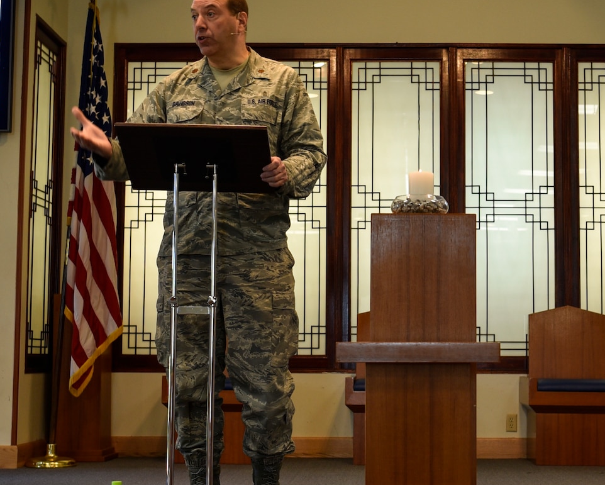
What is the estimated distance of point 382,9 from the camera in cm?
676

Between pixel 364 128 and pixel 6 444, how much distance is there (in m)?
2.89

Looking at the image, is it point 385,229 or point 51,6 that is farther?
point 51,6

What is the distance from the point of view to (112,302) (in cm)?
603

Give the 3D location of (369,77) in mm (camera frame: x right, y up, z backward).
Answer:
(439, 1074, -6788)

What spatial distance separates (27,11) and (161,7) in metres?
0.99

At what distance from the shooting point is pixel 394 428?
327cm

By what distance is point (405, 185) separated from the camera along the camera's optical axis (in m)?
6.77

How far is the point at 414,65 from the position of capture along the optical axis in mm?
6767

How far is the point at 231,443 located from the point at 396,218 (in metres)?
3.03

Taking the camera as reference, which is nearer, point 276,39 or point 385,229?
point 385,229

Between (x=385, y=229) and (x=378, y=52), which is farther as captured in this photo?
(x=378, y=52)

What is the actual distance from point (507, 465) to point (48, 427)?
2.77m

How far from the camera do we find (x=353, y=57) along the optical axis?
6786mm

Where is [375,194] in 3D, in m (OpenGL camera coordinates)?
(0.47, 0.31, -6.72)

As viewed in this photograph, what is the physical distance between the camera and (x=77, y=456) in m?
6.17

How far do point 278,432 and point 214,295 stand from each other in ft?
1.70

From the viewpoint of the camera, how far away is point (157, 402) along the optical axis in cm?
665

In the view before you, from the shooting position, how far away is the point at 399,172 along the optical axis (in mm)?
6735

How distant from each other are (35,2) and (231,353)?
3.87 metres

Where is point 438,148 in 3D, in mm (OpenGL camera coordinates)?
(877, 605, -6705)
